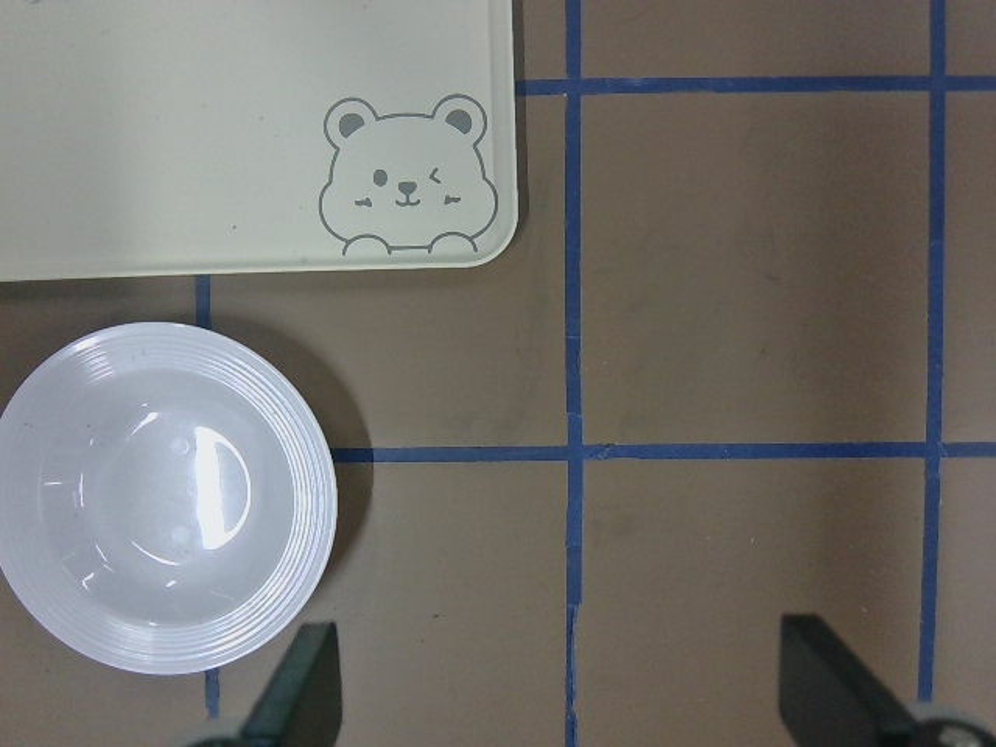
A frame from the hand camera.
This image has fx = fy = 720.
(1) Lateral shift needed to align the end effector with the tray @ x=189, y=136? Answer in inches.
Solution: 8.5 in left.
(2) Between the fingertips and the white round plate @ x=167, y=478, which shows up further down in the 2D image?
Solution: The fingertips.
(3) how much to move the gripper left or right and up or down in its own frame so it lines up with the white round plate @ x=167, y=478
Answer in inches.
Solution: 9.3 in left, then 1.6 in down.
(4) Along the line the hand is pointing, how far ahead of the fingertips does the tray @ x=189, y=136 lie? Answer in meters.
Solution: 0.327 m.
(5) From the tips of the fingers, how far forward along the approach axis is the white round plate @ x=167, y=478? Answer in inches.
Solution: 12.5 in.
